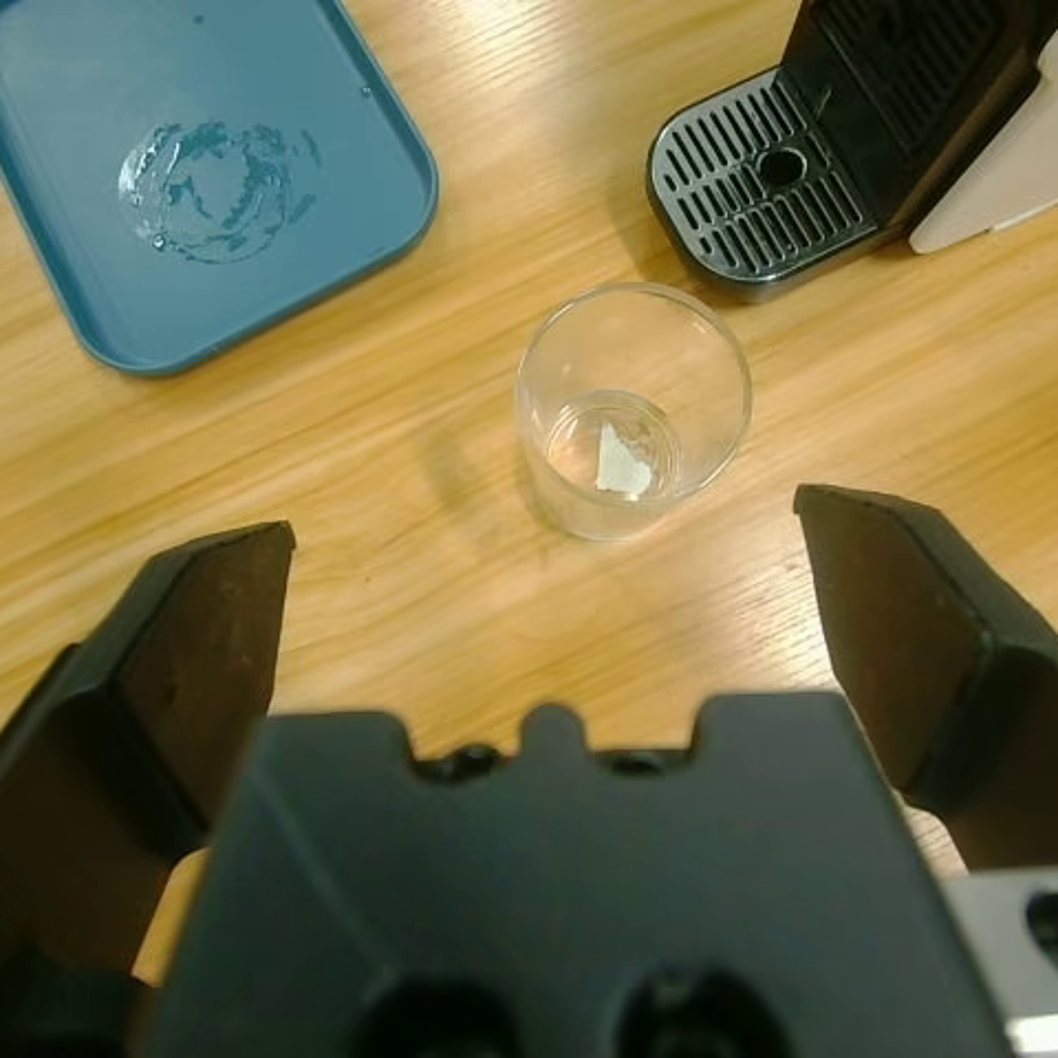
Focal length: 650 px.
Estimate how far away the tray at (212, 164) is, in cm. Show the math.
True size ~ 17.0 cm
Edge pixels: (18, 208), (363, 44)
Size in the image = sqrt((363 - 18)**2 + (208 - 44)**2) = 382 px
Distance from the camera = focal length * true size / size in the image = 650 * 17.0 / 382 = 28.9 cm
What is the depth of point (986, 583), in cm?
7.8
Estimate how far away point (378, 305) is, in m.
0.29
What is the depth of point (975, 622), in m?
0.07
